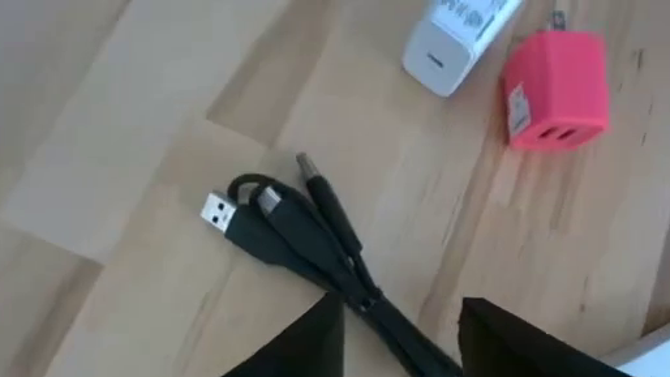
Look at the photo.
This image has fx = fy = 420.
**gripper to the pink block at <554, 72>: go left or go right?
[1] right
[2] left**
[1]

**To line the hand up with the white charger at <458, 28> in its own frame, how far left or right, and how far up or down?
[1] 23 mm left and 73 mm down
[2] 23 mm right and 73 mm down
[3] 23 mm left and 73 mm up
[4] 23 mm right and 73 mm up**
[4]

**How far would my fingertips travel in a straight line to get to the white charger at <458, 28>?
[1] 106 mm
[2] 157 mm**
[1]

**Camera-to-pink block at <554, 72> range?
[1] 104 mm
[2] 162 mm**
[2]

